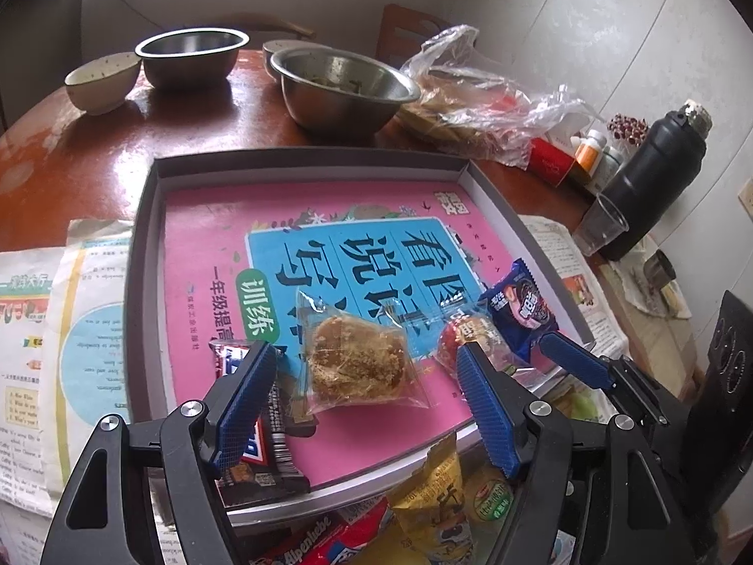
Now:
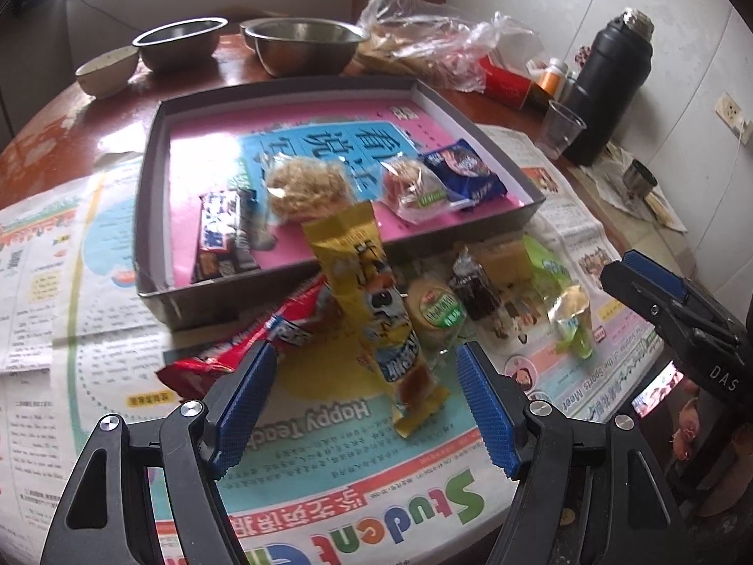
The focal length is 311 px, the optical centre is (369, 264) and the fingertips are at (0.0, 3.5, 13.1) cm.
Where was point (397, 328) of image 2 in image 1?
[460, 548]
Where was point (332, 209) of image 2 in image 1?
[390, 395]
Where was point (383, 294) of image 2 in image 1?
[455, 528]
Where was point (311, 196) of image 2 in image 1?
[367, 383]
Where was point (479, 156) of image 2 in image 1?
[535, 282]
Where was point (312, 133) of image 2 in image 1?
[350, 236]
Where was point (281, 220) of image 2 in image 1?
[326, 406]
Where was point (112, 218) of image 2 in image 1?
[93, 335]
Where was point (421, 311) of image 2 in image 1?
[474, 508]
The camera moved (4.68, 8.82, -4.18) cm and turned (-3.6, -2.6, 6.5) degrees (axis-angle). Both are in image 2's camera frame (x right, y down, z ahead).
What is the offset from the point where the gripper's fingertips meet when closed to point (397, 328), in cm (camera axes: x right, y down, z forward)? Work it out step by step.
Match in image 1: (460, 548)
Lens distortion: too large to triangulate
Depth: about 13.9 cm
Right of the camera = (x - centre x) * depth / focal length = (397 - 369) * 13.9 / 311 = 1.3 cm
Down from the camera = (y - centre y) * depth / focal length = (328 - 264) * 13.9 / 311 = 2.9 cm
From the fingertips = (right, down, depth) - fingertips = (1.3, 2.9, 13.9) - (0.0, 3.5, 13.1) = (1.3, -0.6, 0.8) cm
Is that point where the fingertips would close? maybe
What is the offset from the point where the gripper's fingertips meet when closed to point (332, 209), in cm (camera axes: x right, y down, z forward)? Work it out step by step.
Match in image 1: (390, 395)
Lens distortion: small
With the camera's turn undone = (390, 395) rotated by (3.6, 2.6, -6.5) degrees = (417, 369)
Shift in y = 369 - 209 = 160 px
Pixels from centre = 369 - 264 = 105 px
Depth = (focal length * move down - pixels from centre * move ahead) / shift = (311 * 8.82 - 105 * (-4.18)) / 160 = (2743.02 - (-438.9)) / 160 = 3181.92 / 160 = 19.9 cm
Right of the camera = (x - centre x) * depth / focal length = (332 - 369) * 19.9 / 311 = -2.4 cm
Down from the camera = (y - centre y) * depth / focal length = (209 - 264) * 19.9 / 311 = -3.5 cm
From the fingertips = (right, down, depth) - fingertips = (-2.4, -3.5, 19.9) - (0.0, 3.5, 13.1) = (-2.4, -7.0, 6.8) cm
Is that point where the fingertips would close? no
